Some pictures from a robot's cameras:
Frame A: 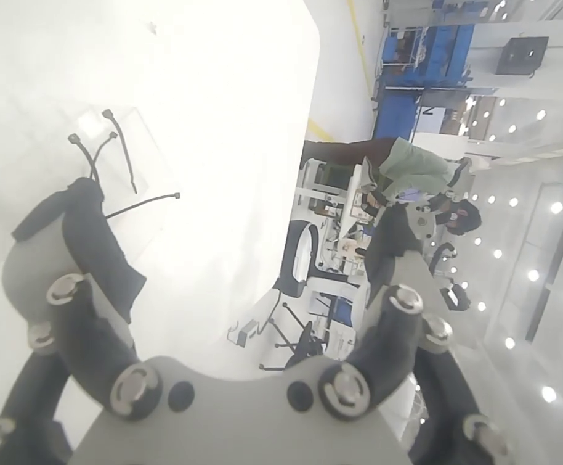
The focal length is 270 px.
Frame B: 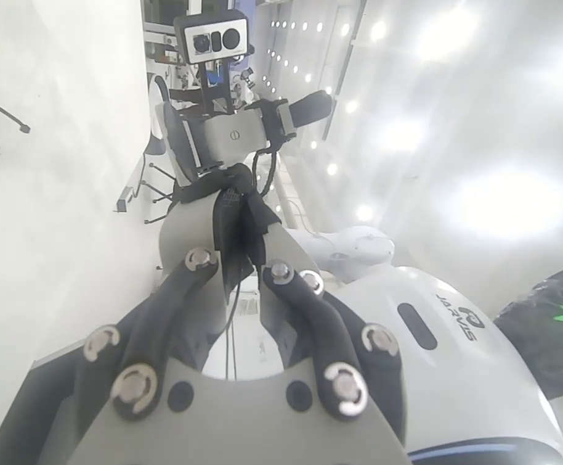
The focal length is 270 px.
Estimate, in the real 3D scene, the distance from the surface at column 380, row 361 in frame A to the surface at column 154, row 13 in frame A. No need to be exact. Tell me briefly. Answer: It's about 0.28 meters.
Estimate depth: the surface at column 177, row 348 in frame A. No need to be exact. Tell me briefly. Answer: Depth: 0.36 meters.
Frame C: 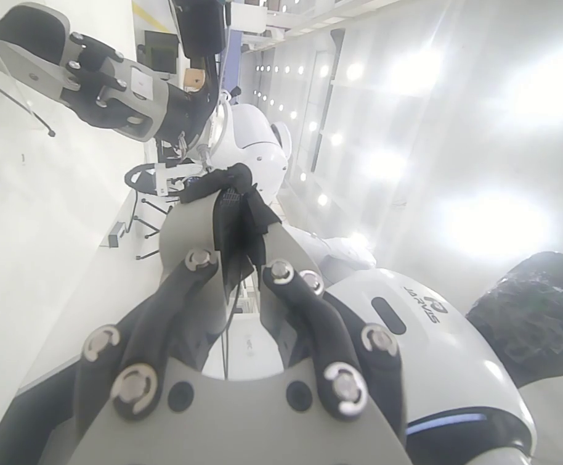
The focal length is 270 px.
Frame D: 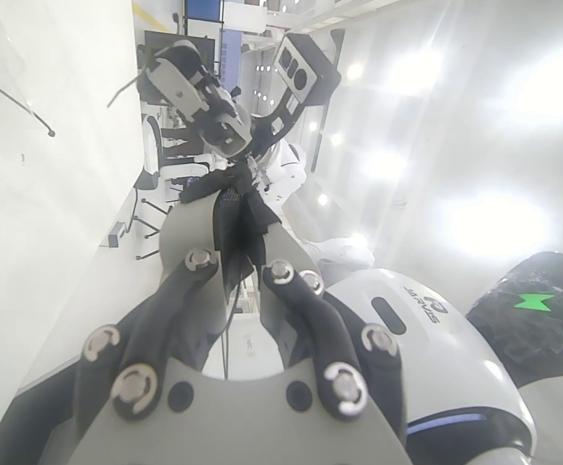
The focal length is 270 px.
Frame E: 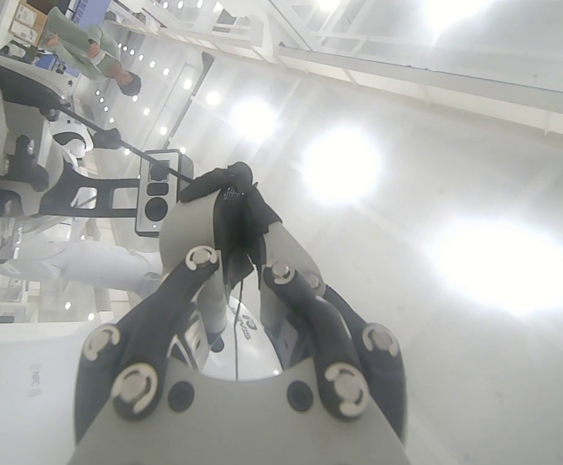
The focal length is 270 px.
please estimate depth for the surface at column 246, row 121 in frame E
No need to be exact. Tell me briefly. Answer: 3.86 meters or so.
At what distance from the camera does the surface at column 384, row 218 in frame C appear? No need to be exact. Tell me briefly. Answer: The depth is 4.52 meters.
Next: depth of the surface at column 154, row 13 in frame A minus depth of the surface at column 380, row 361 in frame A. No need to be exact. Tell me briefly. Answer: Something like 0.12 meters.
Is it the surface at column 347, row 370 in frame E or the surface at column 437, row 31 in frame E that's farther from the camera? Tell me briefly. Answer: The surface at column 437, row 31 in frame E is further.
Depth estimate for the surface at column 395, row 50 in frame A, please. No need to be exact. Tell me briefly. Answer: About 4.93 meters from the camera.
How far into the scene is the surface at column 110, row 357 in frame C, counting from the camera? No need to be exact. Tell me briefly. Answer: Somewhere near 0.07 meters.
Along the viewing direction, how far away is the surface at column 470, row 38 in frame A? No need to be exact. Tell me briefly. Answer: I'd estimate 4.52 meters.
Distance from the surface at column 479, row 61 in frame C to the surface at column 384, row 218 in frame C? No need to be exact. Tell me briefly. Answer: Looks like 2.25 meters.
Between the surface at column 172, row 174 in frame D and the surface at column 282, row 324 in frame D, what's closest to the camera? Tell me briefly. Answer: the surface at column 282, row 324 in frame D
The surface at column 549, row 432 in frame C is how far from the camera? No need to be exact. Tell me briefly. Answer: Its depth is about 2.81 meters.
